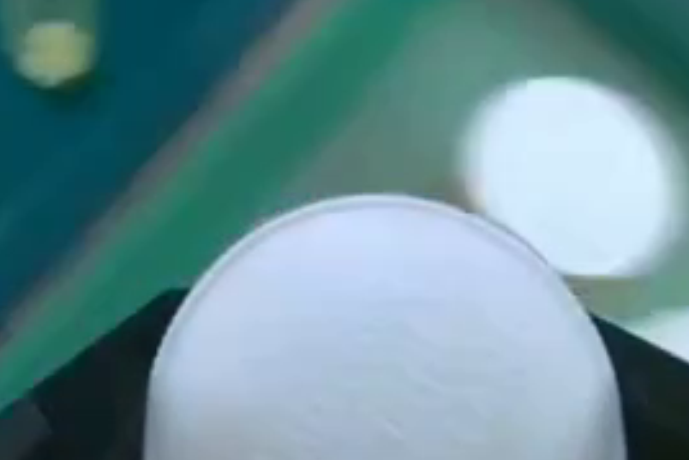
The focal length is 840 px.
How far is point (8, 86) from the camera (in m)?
0.237
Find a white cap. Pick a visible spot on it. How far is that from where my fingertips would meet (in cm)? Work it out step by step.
Where the fingertips would meet: at (361, 347), depth ≈ 10.9 cm
White cap: at (386, 430), depth ≈ 7.4 cm
Forward = object depth - fingertip depth = 7.4 - 10.9 = -3.5 cm
Right of the fingertips ≈ -0.1 cm
Down from the fingertips ≈ 0.1 cm
Straight-line distance = sqrt(forward^2 + right^2 + down^2) = sqrt((-3.5)^2 + (-0.1)^2 + 0.1^2) = 3.5 cm
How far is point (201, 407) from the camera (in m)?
0.075
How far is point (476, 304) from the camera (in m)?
0.080
